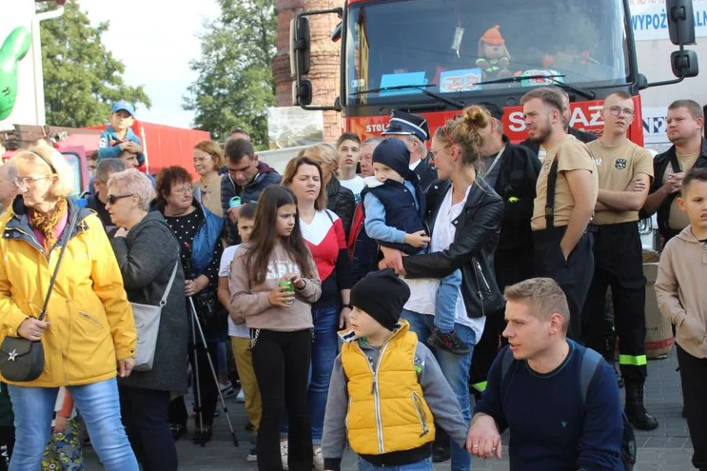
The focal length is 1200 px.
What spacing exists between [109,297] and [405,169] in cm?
178

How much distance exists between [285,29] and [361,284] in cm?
1745

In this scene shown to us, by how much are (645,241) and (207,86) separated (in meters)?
49.3

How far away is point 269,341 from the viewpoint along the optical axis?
6.68 metres

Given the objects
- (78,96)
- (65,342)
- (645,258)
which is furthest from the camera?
(78,96)

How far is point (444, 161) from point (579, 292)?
133 cm

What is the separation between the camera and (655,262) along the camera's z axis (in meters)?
8.71

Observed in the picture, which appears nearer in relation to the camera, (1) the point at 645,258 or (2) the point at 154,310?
(2) the point at 154,310

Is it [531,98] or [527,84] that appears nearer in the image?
[531,98]

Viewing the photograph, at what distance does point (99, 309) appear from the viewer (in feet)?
19.5

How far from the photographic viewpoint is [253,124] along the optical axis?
54296mm

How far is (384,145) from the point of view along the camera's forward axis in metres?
6.62

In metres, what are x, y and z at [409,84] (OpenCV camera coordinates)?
(0.47, -1.27, 10.12)

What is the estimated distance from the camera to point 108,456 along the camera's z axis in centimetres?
583

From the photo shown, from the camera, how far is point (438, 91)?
9.97 metres

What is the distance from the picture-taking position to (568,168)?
22.5ft

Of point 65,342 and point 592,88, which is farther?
point 592,88

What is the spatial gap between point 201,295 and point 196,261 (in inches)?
10.7

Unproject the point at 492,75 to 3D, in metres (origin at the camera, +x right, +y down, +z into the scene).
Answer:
(1.15, -1.32, 9.93)

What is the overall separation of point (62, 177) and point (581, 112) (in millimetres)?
4944

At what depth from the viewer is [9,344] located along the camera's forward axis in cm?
574

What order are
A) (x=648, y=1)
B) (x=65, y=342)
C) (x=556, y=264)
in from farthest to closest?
1. (x=648, y=1)
2. (x=556, y=264)
3. (x=65, y=342)

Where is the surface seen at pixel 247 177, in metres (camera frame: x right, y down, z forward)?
(-0.72, -0.40, 8.18)
